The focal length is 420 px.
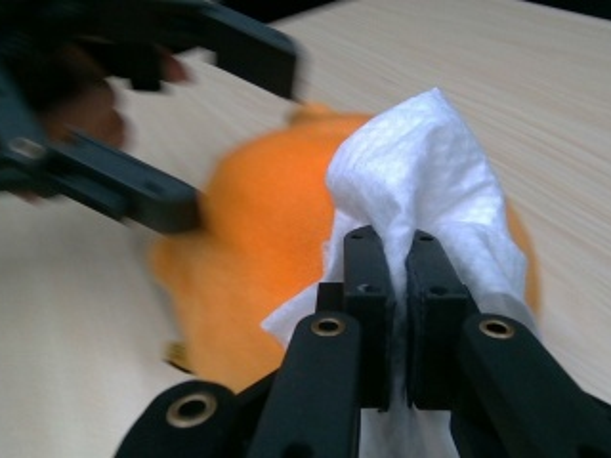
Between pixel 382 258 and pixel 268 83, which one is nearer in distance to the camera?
pixel 382 258

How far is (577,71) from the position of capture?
1.154 ft

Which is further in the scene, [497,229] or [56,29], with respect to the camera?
[56,29]

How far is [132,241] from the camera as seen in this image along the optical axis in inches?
10.85

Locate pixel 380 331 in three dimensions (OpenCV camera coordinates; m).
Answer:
(0.014, 0.018, 0.073)

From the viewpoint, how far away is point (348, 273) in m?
0.080

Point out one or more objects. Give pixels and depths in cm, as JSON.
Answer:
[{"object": "white tissue", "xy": [428, 180], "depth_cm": 11.2}]

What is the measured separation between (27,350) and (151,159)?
169mm

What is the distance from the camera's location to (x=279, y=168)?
13.1 cm

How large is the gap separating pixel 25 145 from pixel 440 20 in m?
0.489

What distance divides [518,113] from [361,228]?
0.280m

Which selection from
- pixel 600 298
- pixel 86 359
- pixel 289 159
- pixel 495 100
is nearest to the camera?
pixel 289 159

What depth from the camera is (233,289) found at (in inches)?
4.41

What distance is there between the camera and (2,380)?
0.705 ft

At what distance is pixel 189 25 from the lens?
16.5cm

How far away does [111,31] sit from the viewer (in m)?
0.165

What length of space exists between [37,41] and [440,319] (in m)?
0.170

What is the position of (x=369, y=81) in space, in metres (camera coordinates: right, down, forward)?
(0.061, -0.141, 0.390)
